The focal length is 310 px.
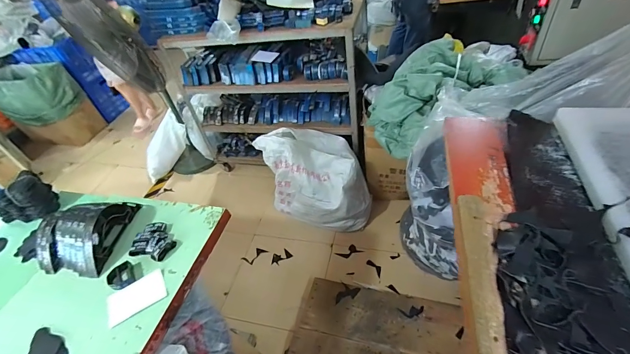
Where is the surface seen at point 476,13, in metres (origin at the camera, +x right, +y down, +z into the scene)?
(1.126, -1.141, 2.140)

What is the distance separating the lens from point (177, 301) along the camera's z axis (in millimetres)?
863

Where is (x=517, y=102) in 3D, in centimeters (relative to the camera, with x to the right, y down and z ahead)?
(57.1, -21.0, 86.3)

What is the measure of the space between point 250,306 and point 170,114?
4.878 ft

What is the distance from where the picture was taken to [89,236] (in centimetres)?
93.7

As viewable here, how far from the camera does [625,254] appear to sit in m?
0.474

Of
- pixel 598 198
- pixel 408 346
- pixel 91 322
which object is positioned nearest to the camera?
pixel 598 198

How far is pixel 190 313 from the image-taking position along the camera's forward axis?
2.991ft

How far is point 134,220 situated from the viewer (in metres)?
1.081

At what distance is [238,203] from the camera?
2.104m

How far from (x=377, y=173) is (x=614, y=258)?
131.7cm

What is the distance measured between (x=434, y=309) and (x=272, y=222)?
1.048 meters

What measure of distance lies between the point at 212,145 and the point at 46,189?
120.2 centimetres

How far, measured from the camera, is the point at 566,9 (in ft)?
3.267

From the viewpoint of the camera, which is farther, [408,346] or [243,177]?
[243,177]

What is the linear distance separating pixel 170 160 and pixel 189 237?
63.29 inches

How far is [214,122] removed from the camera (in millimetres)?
2042

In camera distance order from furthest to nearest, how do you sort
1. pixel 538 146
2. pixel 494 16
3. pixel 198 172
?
pixel 198 172 > pixel 494 16 > pixel 538 146

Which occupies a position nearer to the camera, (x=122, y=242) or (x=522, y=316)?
(x=522, y=316)

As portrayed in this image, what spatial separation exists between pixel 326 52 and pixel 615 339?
169.2cm

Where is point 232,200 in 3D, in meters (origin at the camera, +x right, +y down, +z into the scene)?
(-0.571, 0.165, 2.133)

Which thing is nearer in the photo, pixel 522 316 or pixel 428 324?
pixel 522 316

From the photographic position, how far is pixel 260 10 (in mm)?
1486
